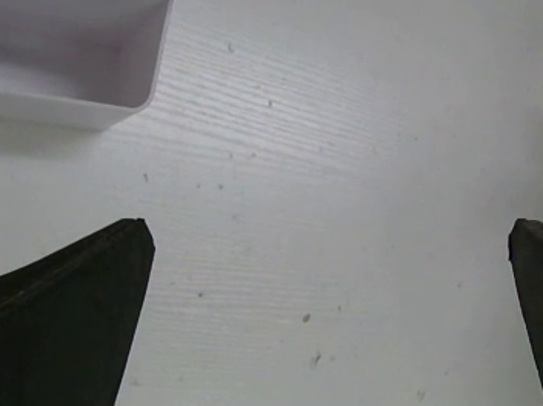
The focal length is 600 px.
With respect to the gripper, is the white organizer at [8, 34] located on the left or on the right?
left
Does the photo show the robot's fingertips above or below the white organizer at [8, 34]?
below
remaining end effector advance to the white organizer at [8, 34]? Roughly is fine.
about 15 centimeters
